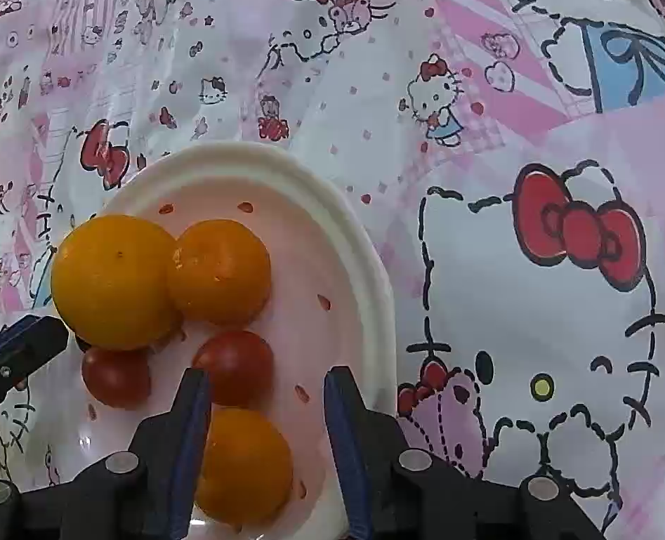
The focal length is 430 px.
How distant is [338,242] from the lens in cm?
15.2

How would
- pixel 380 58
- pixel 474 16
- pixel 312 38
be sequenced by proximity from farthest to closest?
pixel 312 38 > pixel 380 58 > pixel 474 16

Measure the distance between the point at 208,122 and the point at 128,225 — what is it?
2.81 inches

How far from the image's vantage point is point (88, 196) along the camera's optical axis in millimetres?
246

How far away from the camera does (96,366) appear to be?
0.601 feet

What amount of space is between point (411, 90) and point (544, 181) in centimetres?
6.4

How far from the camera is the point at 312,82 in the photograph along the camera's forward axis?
18.5 cm

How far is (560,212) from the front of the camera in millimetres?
120

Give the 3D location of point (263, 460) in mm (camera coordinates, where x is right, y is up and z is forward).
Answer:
(-22, -65, 137)

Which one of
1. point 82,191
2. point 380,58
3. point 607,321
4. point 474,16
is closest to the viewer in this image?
point 607,321

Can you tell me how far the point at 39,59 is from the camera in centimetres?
29.9

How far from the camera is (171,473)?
0.071 meters

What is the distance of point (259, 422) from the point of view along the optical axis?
5.78 inches

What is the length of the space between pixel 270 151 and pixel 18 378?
0.149 metres

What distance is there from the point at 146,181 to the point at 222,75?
2.76 inches

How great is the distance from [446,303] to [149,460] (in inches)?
3.81

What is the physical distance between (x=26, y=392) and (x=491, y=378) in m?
0.276

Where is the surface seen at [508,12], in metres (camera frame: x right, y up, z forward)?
(0.074, 0.100, 0.140)

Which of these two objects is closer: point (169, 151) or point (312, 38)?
point (312, 38)

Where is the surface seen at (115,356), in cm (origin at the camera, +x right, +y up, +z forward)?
(-10.2, -4.2, 18.5)

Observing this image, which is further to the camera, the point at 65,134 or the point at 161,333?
the point at 65,134

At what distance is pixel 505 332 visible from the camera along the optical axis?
0.122 metres

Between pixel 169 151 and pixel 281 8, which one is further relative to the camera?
pixel 169 151
